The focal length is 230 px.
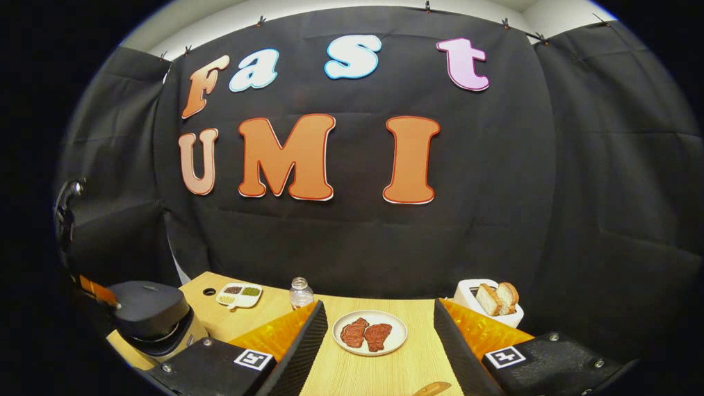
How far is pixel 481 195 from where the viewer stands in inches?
25.78

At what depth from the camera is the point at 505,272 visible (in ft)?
2.223

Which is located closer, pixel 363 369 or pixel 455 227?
pixel 363 369

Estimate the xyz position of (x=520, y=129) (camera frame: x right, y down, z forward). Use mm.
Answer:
(590, -288, 591)

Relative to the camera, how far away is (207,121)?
74.4 centimetres

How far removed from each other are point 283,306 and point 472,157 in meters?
0.851

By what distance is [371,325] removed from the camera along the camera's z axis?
54.4 centimetres

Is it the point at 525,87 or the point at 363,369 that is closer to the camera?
the point at 363,369

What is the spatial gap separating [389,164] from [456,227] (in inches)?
13.03

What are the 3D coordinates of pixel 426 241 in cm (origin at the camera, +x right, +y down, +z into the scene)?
(24.8, 16.7, 70.9)

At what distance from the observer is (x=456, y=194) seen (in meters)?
0.669

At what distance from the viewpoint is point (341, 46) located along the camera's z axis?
63.5 centimetres

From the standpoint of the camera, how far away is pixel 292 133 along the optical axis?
2.319 feet

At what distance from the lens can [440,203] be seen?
682 mm

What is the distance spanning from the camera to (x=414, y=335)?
1.623ft

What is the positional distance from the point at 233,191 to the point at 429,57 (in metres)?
0.912

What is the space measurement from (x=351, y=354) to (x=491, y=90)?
103.3 cm

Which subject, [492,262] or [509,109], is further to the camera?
[492,262]

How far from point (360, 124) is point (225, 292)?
2.741 ft

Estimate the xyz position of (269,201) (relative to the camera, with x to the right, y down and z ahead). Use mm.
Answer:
(-295, 14, 764)

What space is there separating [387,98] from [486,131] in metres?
0.354
